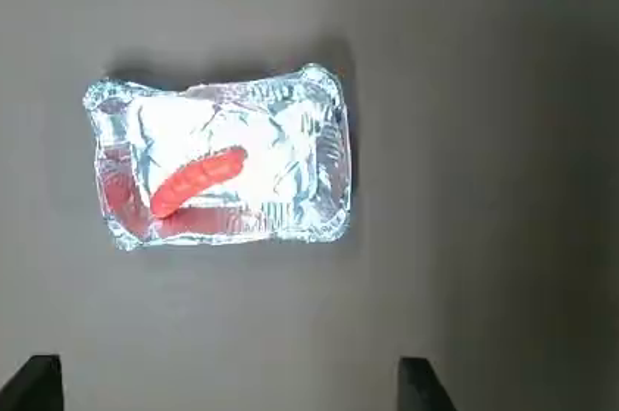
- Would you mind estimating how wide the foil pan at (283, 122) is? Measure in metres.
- 0.144 metres
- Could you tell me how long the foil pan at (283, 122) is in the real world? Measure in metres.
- 0.229 metres
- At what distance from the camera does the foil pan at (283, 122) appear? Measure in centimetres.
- 52.0 centimetres
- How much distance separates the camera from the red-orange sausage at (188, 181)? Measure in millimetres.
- 532 millimetres
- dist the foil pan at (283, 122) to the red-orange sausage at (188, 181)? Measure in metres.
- 0.103 metres
